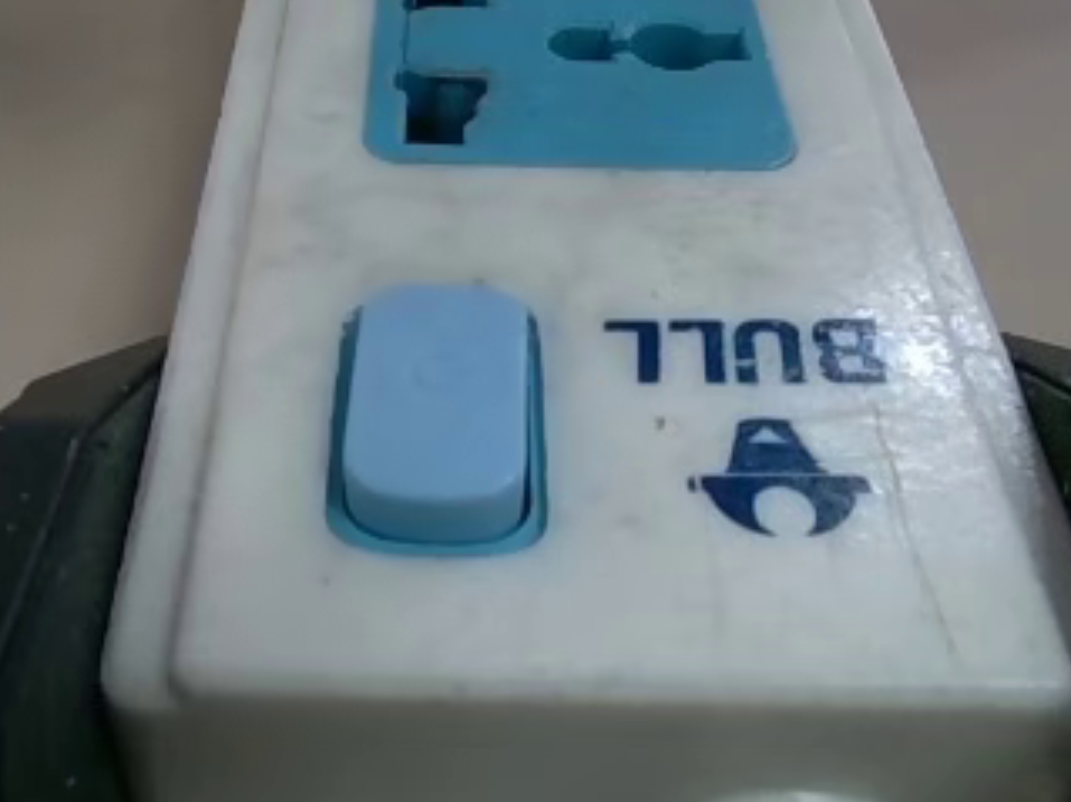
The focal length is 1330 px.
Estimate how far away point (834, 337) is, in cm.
8.7
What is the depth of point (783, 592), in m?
0.074
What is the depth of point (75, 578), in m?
0.072
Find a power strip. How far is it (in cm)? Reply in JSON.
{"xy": [606, 565], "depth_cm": 7.5}
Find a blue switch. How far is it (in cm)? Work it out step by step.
Location: (441, 377)
Endpoints: (337, 419), (538, 419)
Size in the image = 538 - 337 = 201 px
Actual size ≈ 1.2 cm
Distance = focal length × actual size / size in the image = 1330 × 1.2 / 201 = 7.9 cm
